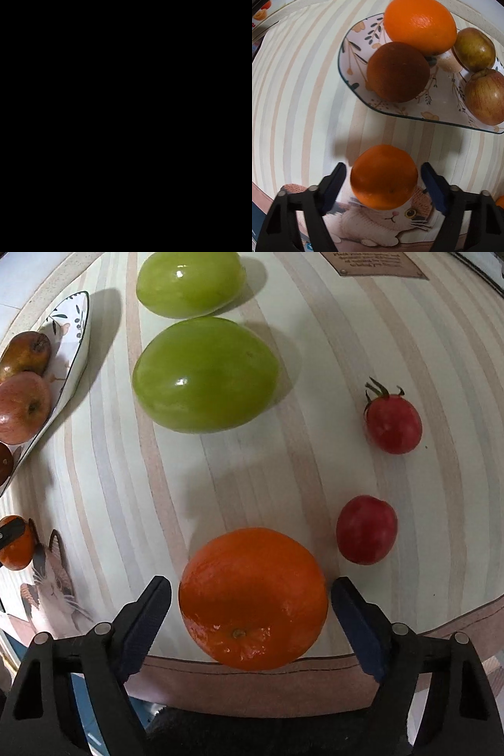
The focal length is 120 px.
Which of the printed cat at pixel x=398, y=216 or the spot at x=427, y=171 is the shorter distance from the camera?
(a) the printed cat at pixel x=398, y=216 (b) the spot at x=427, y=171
(b) the spot at x=427, y=171

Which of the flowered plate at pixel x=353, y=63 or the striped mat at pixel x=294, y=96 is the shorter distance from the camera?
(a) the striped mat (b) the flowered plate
(b) the flowered plate

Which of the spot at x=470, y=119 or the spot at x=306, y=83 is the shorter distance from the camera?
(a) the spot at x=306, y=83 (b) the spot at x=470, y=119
(b) the spot at x=470, y=119

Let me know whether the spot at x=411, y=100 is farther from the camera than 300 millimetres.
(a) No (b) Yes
(a) No

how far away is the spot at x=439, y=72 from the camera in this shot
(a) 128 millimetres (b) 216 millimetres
(a) 128 millimetres

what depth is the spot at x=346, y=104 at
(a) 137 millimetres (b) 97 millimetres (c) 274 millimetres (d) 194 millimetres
(a) 137 millimetres

